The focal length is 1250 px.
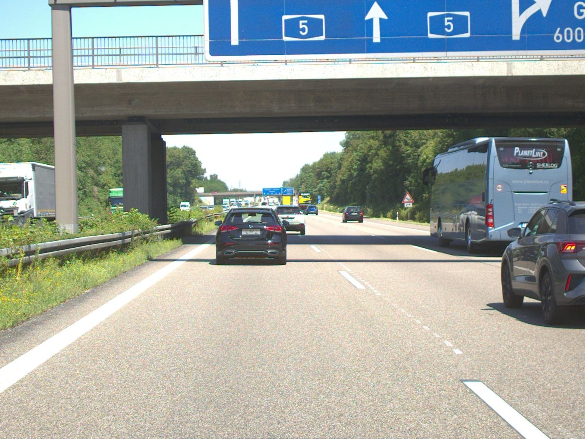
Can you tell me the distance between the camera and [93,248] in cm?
2754

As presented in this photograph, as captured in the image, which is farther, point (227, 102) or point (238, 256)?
point (227, 102)

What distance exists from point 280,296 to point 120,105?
29176 mm

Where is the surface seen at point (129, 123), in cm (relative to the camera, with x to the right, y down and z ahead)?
(-733, -430, 5628)

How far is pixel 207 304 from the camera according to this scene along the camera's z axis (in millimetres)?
18874

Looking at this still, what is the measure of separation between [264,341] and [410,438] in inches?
221

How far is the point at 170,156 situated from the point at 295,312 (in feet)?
130

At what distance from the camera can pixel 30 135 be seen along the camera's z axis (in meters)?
57.4

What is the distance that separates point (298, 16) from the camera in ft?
102

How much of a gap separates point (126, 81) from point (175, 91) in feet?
9.68

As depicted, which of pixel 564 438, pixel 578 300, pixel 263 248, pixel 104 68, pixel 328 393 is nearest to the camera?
pixel 564 438

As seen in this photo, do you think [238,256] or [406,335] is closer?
[406,335]

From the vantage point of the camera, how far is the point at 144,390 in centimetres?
1023

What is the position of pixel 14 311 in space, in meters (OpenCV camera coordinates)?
(-3.42, 1.13, 15.38)

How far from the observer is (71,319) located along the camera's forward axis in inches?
641

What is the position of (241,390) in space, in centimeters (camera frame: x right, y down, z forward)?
(-42, 140, 1031)

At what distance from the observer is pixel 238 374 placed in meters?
11.4

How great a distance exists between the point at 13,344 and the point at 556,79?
36.9 metres

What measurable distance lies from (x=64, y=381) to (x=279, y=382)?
1.85 metres

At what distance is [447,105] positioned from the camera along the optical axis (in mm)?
48546

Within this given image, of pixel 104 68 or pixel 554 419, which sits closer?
pixel 554 419

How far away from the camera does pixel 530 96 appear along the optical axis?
4855 centimetres

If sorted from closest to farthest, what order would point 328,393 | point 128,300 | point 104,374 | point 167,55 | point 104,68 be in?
point 328,393 < point 104,374 < point 128,300 < point 104,68 < point 167,55
